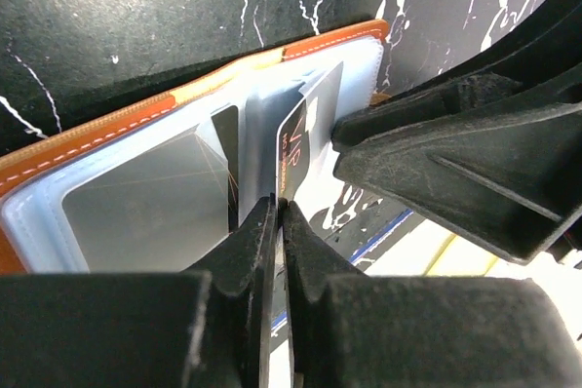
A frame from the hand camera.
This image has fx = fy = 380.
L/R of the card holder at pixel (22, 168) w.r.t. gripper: left
